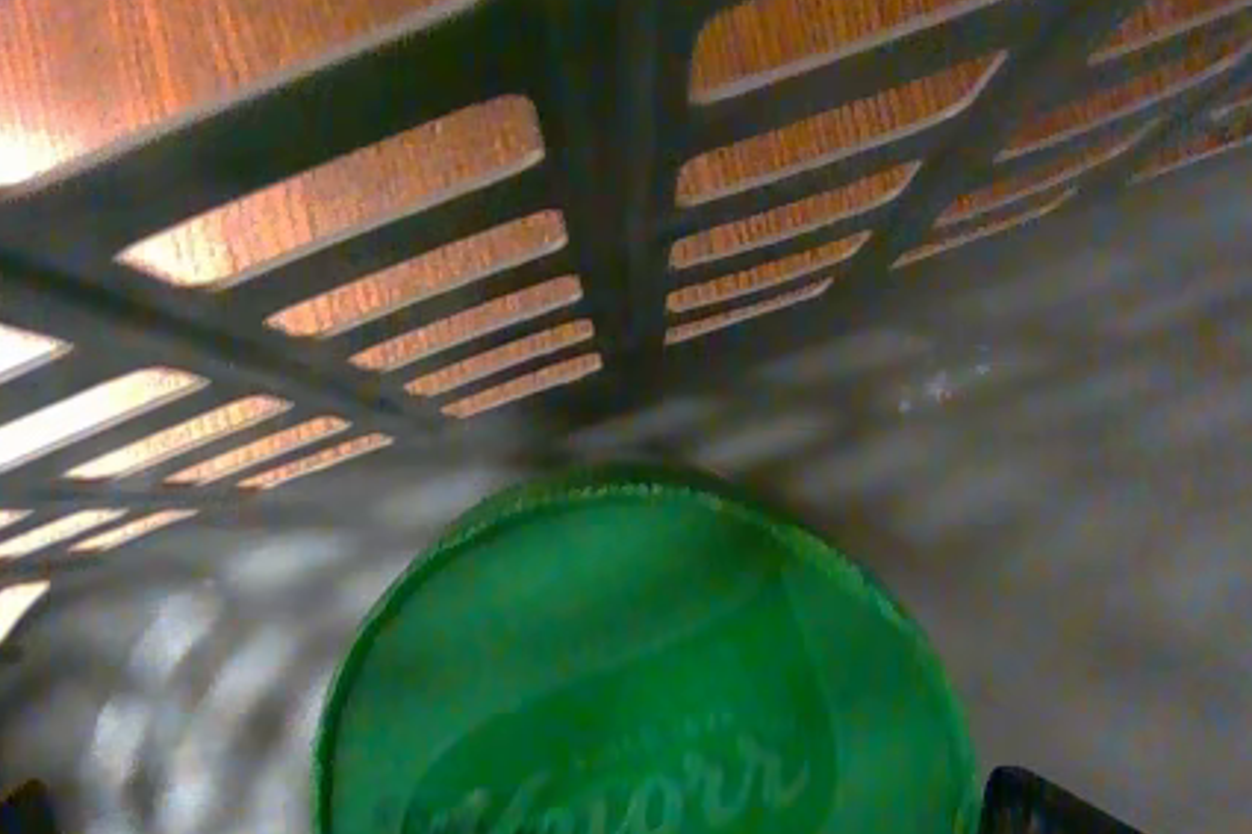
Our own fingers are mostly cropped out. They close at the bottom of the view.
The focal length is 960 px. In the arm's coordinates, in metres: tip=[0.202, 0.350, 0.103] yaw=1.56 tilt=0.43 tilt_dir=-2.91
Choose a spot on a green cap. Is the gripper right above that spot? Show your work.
Green cap: pixel (649, 785)
Spot straight below the gripper: (515, 829)
Gap right in the picture: about 0.013 m
Gap up in the picture: about 0.006 m
Picture right, in the arm's axes = (cos(yaw), sin(yaw)) = (cos(1.56), sin(1.56)) = (0.011, 1.000)
Picture up, in the arm's axes = (-sin(yaw), cos(yaw)) = (-1.000, 0.011)
Move = gap right * picture right + gap up * picture up = 0.013 * (0.011, 1.000) + 0.006 * (-1.000, 0.011) = (-0.006, 0.013) m
Target = tip + move = (0.202, 0.350) + (-0.006, 0.013) = (0.196, 0.363) m
Length of the move = sqrt((-0.006)^2 + 0.013^2) = 0.014 m
Lined up (within 0.02 m)? 0.014 < 0.02, so yes
